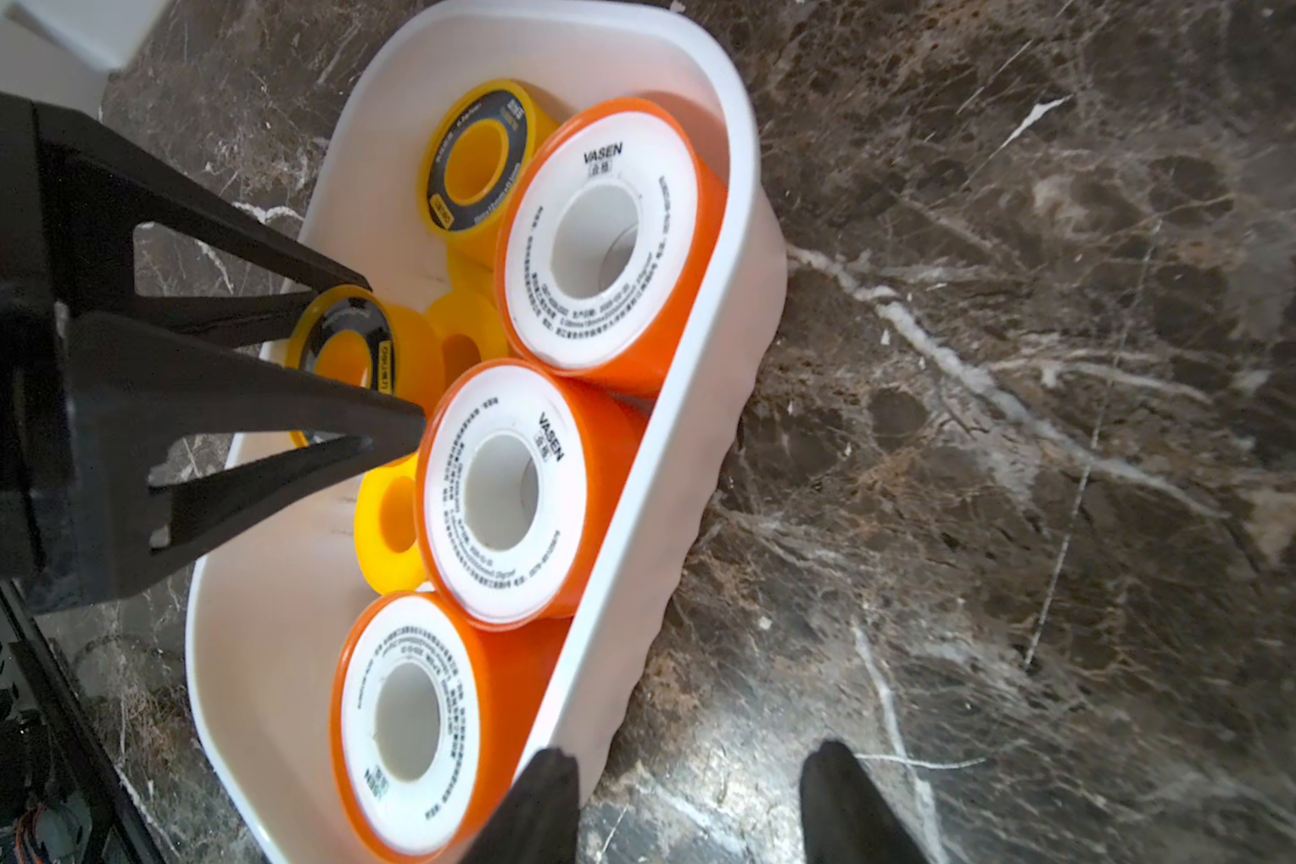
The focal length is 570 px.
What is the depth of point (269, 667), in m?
0.217
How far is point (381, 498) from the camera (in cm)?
22.6
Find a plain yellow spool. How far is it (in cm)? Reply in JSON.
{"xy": [382, 518], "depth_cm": 22.5}
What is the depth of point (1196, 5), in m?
0.144
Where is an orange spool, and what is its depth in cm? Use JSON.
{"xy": [439, 688], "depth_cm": 16.5}
